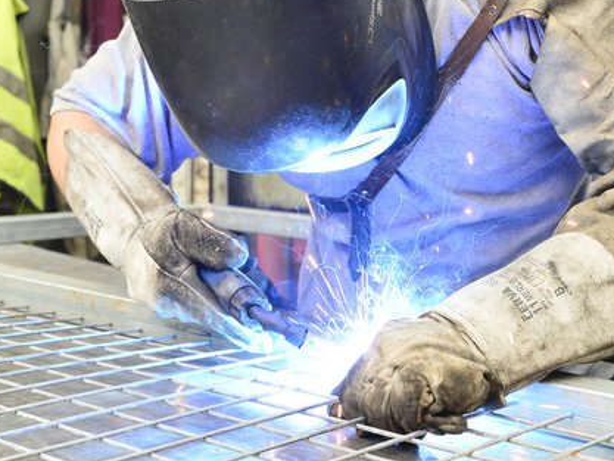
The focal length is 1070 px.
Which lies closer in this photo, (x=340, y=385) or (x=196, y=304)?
(x=340, y=385)

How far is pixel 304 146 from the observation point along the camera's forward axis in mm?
1173

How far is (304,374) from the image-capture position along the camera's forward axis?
45.0 inches

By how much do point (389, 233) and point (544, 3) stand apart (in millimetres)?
471

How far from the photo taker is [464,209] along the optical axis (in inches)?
61.3

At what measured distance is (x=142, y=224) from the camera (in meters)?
1.57

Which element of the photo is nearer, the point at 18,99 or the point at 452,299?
the point at 452,299

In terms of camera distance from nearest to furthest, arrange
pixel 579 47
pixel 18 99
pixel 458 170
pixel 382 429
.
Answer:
pixel 382 429, pixel 579 47, pixel 458 170, pixel 18 99

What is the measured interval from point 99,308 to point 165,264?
0.10 metres

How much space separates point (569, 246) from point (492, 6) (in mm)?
371

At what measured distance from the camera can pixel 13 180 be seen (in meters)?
4.14

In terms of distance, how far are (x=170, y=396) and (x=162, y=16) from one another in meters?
0.38

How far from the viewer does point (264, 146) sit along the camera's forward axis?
3.83ft

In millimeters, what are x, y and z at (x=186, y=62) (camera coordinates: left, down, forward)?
(126, -176, 1116)

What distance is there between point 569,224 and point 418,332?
0.26m

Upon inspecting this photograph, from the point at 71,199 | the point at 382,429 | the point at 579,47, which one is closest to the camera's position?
the point at 382,429

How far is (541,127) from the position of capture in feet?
4.83

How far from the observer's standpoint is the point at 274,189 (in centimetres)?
403

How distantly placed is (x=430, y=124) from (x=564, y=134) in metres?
0.22

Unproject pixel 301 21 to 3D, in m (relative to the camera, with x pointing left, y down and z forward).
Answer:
(0.01, -0.21, 1.07)

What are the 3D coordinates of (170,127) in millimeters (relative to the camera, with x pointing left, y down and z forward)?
(237, -180, 1860)

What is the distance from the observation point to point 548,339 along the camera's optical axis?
106 centimetres

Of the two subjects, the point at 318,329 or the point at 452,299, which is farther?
the point at 318,329
